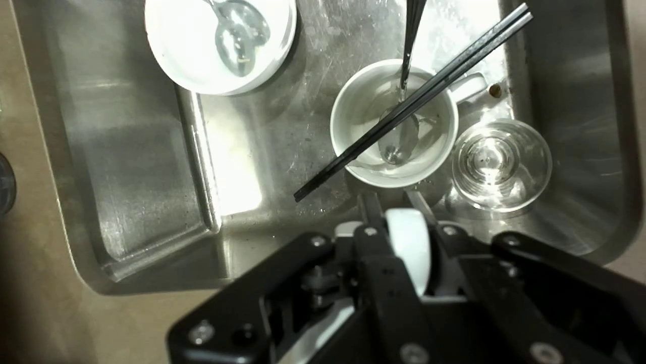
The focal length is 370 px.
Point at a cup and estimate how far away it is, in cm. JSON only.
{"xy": [366, 97], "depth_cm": 35.1}
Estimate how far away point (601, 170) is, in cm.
25.3
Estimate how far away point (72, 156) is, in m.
0.321
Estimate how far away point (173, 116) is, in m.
0.446
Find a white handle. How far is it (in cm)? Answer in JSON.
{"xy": [470, 85], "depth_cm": 30.6}
